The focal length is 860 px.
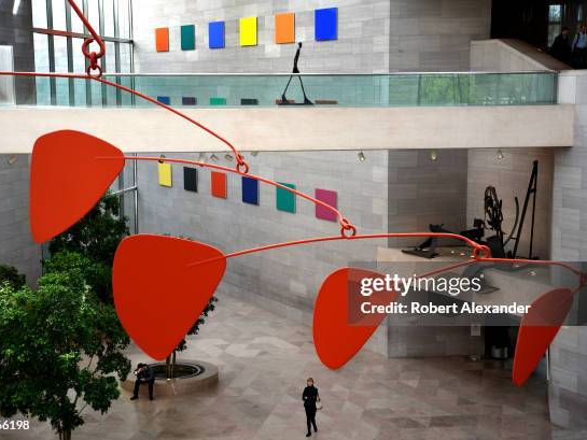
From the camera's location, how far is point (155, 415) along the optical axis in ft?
66.0

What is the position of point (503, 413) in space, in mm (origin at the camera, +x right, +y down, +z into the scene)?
(4881, 4506, 19997)

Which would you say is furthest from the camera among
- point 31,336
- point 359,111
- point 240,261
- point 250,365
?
point 240,261

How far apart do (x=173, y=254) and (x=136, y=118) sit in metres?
11.8

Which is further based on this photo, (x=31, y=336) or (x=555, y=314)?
(x=31, y=336)

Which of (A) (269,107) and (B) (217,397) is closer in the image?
(A) (269,107)

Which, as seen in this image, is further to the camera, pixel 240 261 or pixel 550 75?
pixel 240 261

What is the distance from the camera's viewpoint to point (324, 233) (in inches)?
1031

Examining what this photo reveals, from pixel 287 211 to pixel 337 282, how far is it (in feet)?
69.3

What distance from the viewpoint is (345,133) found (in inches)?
723

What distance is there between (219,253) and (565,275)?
46.6 ft

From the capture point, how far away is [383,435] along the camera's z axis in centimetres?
1882

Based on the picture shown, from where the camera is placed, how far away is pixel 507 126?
62.5 ft

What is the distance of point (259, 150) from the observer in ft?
59.1

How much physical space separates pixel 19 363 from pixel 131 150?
4804 mm

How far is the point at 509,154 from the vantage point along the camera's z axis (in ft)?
74.4

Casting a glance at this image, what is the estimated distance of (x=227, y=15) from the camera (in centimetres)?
2939

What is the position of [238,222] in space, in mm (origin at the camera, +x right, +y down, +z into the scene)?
(-1930, 76, 30177)

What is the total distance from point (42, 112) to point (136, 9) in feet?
58.1

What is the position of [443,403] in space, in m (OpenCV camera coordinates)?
(3.59, 4.42, 20.63)

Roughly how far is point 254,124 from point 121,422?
7592 millimetres

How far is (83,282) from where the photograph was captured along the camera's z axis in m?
16.6

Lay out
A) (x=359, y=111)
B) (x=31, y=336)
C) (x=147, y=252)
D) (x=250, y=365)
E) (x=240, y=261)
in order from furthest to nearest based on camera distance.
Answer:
1. (x=240, y=261)
2. (x=250, y=365)
3. (x=359, y=111)
4. (x=31, y=336)
5. (x=147, y=252)
